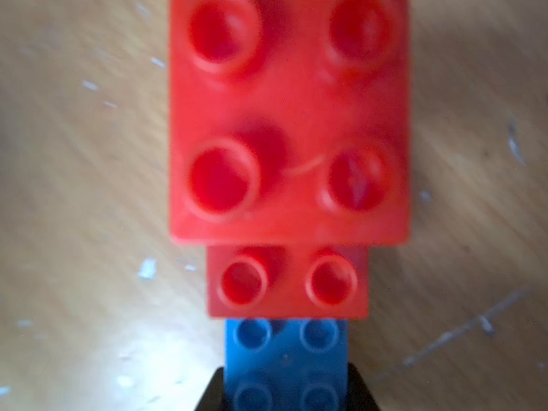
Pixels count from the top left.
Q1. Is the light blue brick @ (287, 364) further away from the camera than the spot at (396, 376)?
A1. no

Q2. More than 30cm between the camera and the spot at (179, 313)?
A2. no

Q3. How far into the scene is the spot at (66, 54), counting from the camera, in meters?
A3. approximately 0.111m

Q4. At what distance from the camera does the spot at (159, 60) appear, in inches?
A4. approximately 4.3in

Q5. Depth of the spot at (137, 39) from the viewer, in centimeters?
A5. approximately 10.9cm

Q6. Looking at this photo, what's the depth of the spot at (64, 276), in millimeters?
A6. approximately 112mm

